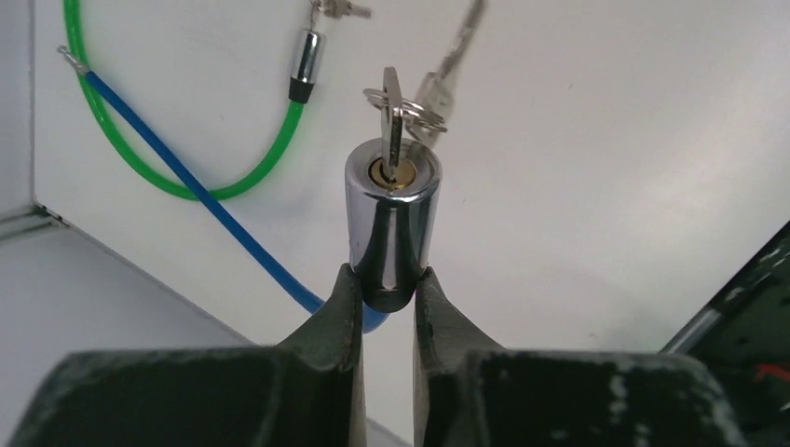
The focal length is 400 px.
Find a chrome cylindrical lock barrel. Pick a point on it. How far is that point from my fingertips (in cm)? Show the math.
Where the fingertips would meet: at (392, 272), depth ≈ 14.9 cm
Chrome cylindrical lock barrel: at (390, 207), depth ≈ 10.5 cm
Forward = object depth − fingertip depth = 10.5 − 14.9 = -4.4 cm
Right of the fingertips ≈ 0.0 cm
Down from the fingertips ≈ -2.2 cm
Distance = √(forward² + right² + down²) = √((-4.4)² + 0.0² + (-2.2)²) = 4.9 cm
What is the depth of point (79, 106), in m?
0.453
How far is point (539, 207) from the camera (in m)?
0.324
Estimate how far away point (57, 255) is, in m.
0.540
